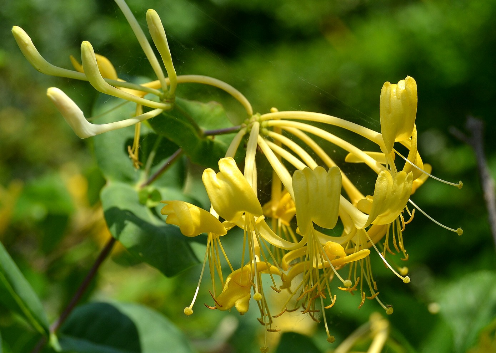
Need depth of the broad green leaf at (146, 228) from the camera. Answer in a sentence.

The range from the camera to the broad green leaf at (146, 228) is 15.4 centimetres.

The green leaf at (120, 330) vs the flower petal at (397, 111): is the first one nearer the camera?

no

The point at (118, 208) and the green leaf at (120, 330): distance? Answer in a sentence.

A string stretched from the point at (118, 208) to the green leaf at (120, 330) would measure 3.9 centimetres.

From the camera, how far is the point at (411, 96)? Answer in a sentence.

Seen from the camera, the point at (411, 96) lies at a depth of 13.4 centimetres.

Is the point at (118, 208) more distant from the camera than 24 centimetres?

no

